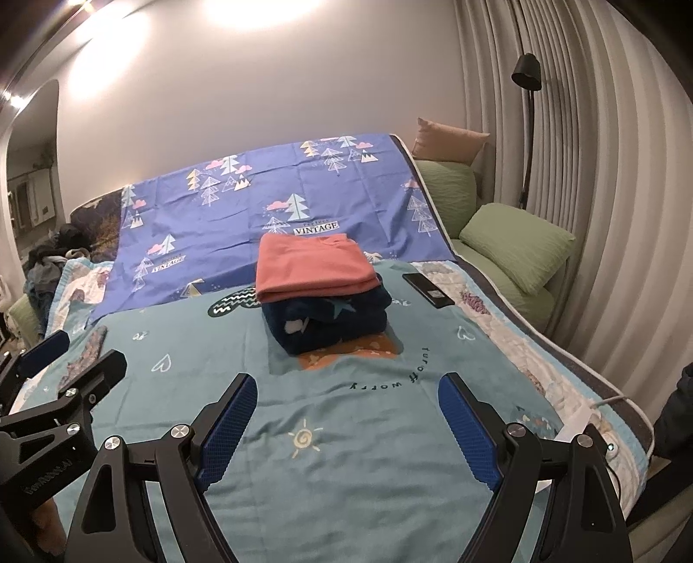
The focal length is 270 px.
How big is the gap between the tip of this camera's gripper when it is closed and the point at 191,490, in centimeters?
9.3

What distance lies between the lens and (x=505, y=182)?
109.2cm

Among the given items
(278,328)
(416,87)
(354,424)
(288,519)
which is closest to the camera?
(288,519)

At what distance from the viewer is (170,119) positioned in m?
0.916

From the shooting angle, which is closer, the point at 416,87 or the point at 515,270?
the point at 515,270

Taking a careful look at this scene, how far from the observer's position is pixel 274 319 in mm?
392

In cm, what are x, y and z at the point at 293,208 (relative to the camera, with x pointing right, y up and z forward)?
(-21.9, 37.9, 99.0)

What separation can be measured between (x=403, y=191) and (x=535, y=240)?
0.586 metres

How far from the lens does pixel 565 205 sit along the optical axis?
0.753 meters

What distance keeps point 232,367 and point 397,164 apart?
1134 millimetres

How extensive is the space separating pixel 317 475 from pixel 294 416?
0.275 feet

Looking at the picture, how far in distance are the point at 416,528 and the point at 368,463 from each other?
0.088 metres

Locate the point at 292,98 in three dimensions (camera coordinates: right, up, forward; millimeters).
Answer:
(-288, 1043, 1039)

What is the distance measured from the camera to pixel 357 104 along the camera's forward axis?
43.77 inches

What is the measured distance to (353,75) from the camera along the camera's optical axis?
102.4 cm

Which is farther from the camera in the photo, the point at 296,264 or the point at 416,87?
the point at 416,87

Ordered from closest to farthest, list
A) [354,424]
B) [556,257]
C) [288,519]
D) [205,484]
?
[205,484] → [288,519] → [354,424] → [556,257]

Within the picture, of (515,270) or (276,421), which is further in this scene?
(515,270)

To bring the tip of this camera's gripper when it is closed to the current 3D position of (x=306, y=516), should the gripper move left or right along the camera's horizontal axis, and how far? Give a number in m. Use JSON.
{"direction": "left", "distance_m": 0.041}

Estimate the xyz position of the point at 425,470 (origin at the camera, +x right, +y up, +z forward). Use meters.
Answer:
(0.079, -0.171, 0.229)

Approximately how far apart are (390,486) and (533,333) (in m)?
0.583

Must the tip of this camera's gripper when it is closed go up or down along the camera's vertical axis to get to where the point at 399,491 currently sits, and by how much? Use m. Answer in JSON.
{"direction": "down", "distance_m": 0.146}

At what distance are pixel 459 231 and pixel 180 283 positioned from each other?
1.218 m

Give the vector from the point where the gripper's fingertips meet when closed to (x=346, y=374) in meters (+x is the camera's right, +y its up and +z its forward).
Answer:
(-0.005, -0.058, 0.224)

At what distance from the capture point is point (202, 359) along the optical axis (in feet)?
1.273

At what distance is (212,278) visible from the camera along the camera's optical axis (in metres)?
0.752

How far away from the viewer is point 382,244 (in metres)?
0.924
